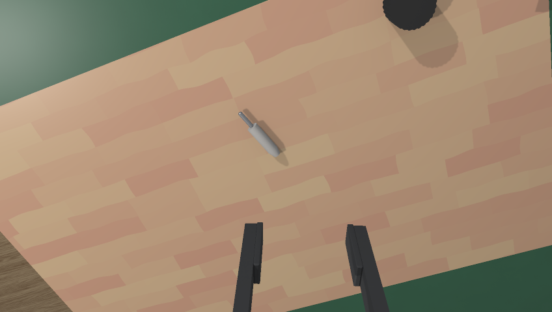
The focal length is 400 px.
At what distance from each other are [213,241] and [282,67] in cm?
21.3

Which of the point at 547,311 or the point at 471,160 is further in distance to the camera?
the point at 547,311

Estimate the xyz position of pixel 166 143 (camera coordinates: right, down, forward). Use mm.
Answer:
(-106, -12, 389)

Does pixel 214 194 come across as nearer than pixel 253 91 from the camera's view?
No

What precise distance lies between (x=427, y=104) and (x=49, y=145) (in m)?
0.362

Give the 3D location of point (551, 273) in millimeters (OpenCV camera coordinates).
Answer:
(325, 139, 472)

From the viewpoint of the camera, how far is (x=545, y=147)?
39.0cm

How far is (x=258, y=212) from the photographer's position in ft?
1.405

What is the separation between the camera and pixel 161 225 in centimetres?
43.8

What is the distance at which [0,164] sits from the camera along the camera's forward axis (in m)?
0.400

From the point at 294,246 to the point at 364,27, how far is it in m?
0.245

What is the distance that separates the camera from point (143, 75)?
0.355 m

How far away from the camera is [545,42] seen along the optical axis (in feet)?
1.118

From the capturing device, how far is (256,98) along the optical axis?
0.366 m

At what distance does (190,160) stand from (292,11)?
173 mm

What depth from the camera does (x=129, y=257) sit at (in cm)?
46.0

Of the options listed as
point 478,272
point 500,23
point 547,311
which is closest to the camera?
point 500,23
